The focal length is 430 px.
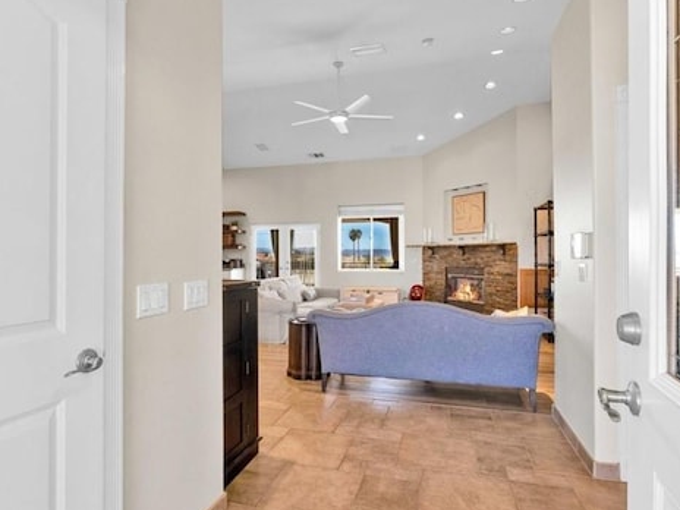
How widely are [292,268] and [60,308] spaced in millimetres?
8043

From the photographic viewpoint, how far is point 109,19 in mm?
1326

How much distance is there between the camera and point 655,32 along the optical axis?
0.78 metres

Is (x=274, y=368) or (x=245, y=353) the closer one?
(x=245, y=353)

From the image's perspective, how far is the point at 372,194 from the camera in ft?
28.7

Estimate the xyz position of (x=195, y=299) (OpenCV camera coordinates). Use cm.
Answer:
(-63, 19, 183)

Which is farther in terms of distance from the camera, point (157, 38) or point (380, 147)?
point (380, 147)

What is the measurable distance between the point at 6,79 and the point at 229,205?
8.61 meters

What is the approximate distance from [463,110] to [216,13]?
17.8ft

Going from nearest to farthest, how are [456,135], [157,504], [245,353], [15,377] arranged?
[15,377], [157,504], [245,353], [456,135]

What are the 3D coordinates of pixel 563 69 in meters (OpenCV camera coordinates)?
(1.61, -1.34, 3.13)

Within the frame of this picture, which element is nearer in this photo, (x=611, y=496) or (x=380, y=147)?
(x=611, y=496)

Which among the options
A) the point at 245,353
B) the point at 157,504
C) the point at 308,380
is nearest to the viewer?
the point at 157,504

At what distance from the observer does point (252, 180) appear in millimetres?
9333

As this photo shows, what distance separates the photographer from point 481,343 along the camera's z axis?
3.51 m

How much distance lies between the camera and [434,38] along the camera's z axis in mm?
4318

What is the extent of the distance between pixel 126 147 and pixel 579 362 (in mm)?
2809

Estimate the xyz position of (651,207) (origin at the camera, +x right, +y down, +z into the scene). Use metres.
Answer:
(0.56, -0.09, 0.78)

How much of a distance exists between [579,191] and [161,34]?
2536 millimetres

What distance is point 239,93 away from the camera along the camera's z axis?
19.4 feet

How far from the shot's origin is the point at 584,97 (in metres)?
2.67

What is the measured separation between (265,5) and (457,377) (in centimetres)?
345

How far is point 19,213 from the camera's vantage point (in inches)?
41.3
